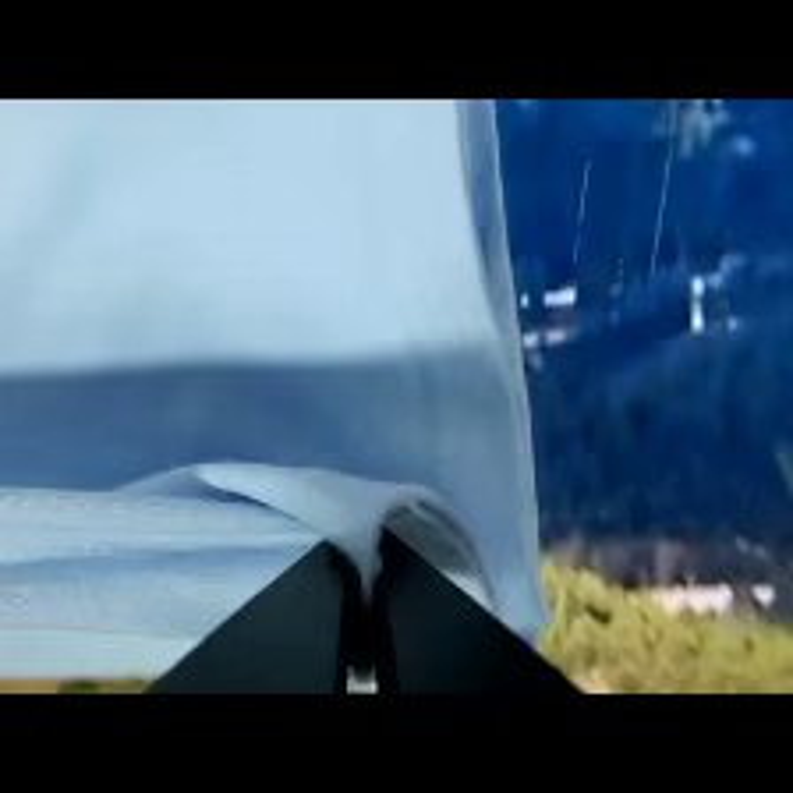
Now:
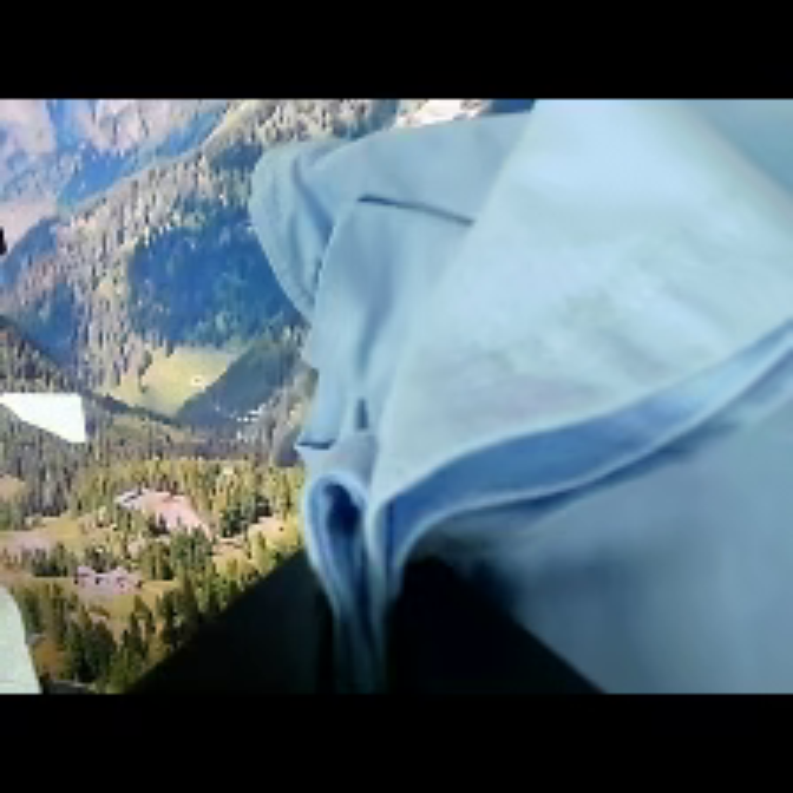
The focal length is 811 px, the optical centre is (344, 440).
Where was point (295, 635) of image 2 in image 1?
on the gripper
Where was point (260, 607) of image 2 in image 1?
on the gripper
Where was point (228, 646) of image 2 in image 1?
on the gripper
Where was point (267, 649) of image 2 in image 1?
on the gripper
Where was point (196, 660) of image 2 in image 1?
on the gripper
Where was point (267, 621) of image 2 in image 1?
on the gripper
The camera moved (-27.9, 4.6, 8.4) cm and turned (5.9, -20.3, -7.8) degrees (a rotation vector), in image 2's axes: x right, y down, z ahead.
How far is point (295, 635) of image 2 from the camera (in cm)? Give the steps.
In image 1: it moves with the camera, so can't triangulate
Depth ≈ 11.6 cm
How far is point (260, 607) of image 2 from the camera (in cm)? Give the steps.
In image 1: it moves with the camera, so can't triangulate
Depth ≈ 12.3 cm
